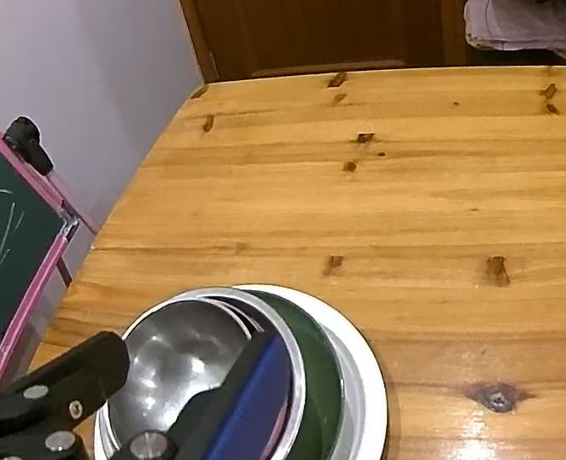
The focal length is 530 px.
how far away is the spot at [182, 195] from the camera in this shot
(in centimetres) 58.9 centimetres
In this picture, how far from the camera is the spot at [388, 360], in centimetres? 37.1 centimetres
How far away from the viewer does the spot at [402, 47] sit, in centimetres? 157.3 centimetres
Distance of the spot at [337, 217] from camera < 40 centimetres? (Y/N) N
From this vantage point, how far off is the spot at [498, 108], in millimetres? 548 millimetres
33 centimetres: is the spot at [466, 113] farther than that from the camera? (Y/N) Y
